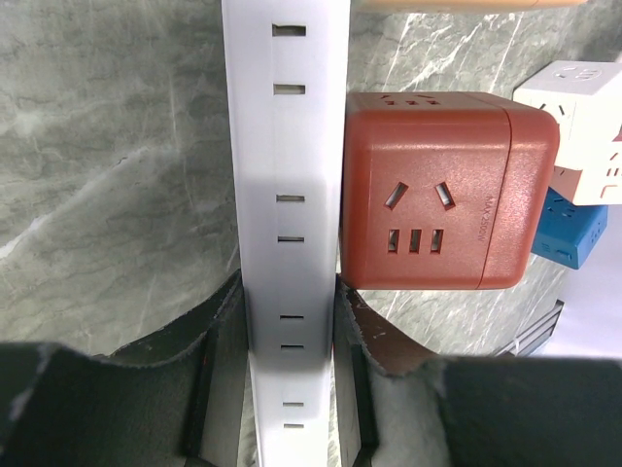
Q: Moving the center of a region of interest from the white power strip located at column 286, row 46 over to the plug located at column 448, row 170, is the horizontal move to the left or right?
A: right
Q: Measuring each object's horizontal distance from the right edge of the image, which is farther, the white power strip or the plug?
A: the white power strip
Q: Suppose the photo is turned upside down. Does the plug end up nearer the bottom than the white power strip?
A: no
